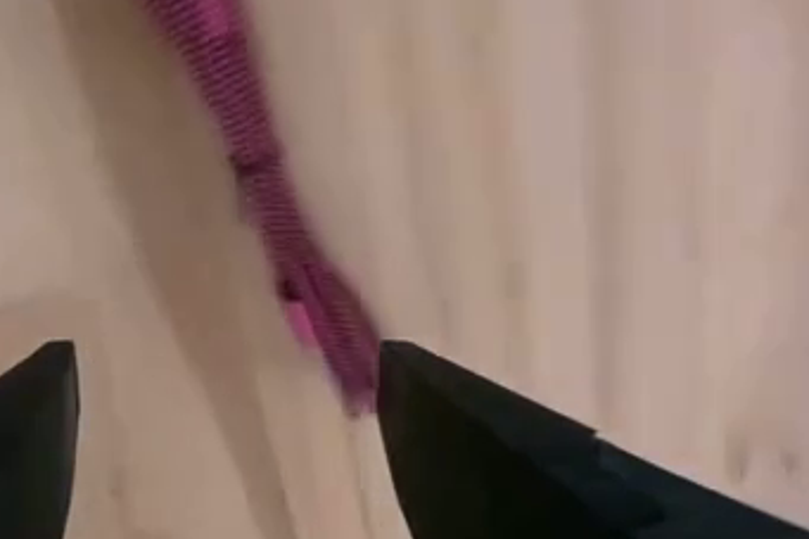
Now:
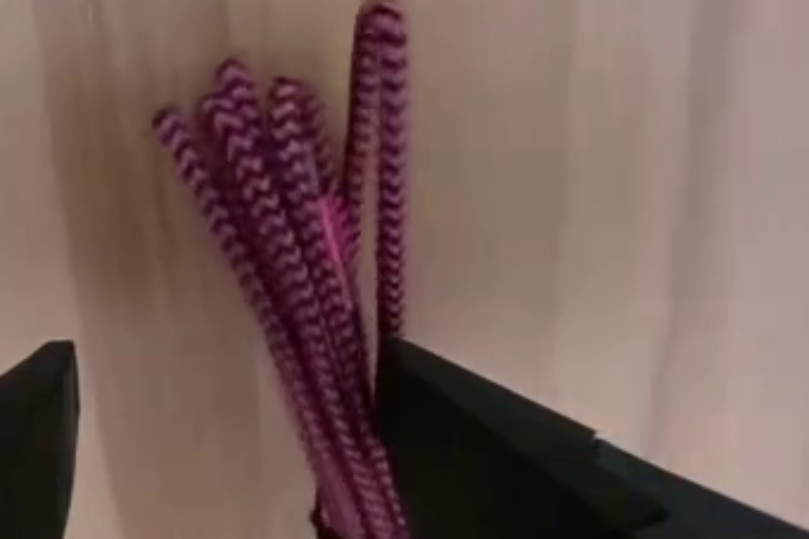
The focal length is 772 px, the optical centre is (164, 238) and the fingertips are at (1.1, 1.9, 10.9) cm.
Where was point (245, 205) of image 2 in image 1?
out of view
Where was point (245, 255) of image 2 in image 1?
[166, 16]
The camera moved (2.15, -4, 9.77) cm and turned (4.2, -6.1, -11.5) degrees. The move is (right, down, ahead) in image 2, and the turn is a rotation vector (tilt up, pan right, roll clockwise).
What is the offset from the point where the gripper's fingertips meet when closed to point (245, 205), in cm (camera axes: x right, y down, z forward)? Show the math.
In image 1: out of view, so can't triangulate
Estimated depth ≈ 11.0 cm
Right of the camera = (x - centre x) * depth / focal length = (245 - 164) * 11.0 / 772 = 1.2 cm
Down from the camera = (y - centre y) * depth / focal length = (205 - 238) * 11.0 / 772 = -0.5 cm
From the fingertips = (right, down, depth) - fingertips = (1.2, -0.5, 11.0) - (1.1, 1.9, 10.9) = (0.1, -2.4, 0.1) cm
Would the fingertips close on that exact spot? no
